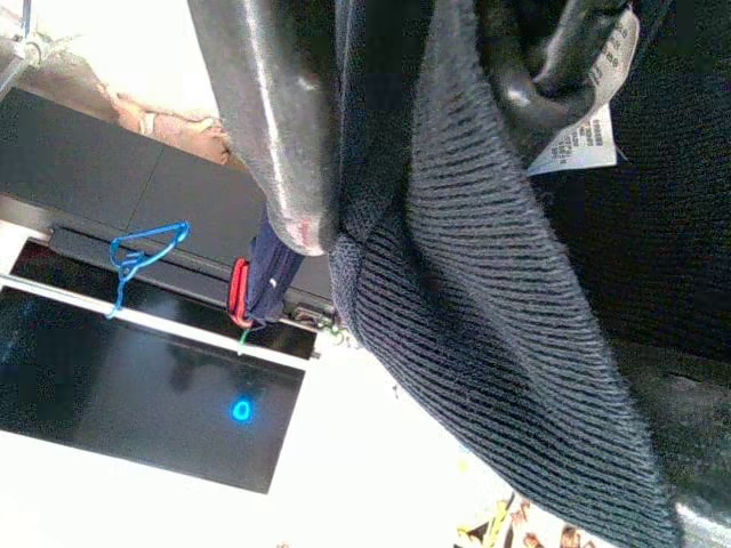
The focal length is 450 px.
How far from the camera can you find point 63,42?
3.346ft

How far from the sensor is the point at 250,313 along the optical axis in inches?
35.99

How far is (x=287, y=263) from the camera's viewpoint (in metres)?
0.893

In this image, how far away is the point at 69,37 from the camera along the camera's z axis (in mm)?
1010
